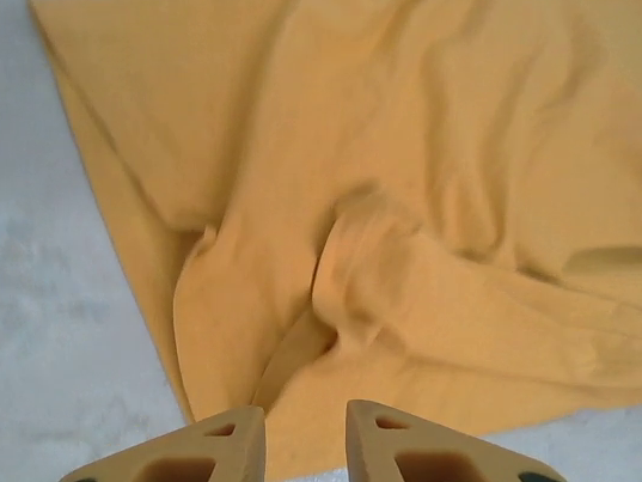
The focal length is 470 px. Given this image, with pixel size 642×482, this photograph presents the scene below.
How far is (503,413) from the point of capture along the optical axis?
31.9 centimetres

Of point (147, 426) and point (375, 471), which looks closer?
point (375, 471)

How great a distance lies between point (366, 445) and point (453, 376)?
0.251 m

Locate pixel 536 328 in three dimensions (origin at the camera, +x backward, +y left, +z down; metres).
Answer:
(-0.335, -0.152, 0.062)

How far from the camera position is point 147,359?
245 mm

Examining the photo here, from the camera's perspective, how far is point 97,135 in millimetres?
256

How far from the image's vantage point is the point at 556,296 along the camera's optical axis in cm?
34.8

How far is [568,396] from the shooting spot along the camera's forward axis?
0.347 metres

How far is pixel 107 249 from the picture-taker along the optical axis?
247 millimetres

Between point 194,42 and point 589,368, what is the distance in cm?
36.1

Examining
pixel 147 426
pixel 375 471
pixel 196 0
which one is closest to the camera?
pixel 375 471

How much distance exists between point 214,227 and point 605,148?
35.6cm

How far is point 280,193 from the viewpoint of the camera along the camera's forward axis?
291 millimetres

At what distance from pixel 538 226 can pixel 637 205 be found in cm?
12.6

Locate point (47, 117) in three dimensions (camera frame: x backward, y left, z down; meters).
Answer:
(-0.247, 0.150, -0.067)

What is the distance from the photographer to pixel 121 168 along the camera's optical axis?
258 mm

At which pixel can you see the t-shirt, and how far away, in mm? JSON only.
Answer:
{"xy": [398, 207], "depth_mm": 318}

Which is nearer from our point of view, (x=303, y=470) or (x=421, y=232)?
(x=303, y=470)
